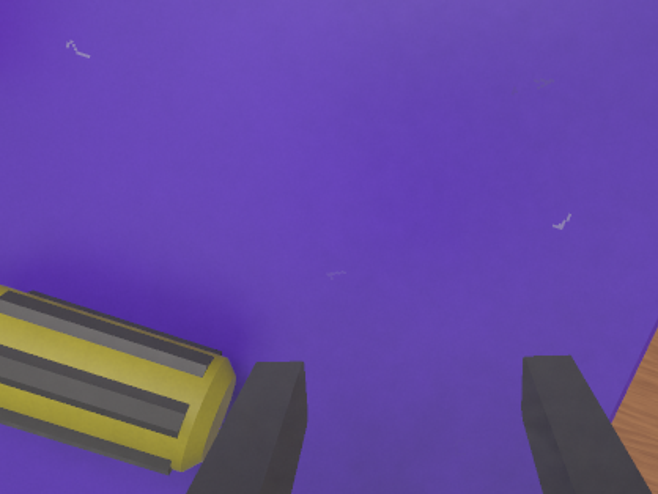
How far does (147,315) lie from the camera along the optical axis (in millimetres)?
153

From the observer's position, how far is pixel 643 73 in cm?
12.1

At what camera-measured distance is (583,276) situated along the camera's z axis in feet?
0.444

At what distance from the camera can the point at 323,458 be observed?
0.158 metres

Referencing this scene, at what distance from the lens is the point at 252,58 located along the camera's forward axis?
0.132m

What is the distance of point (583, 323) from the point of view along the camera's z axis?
0.455 feet
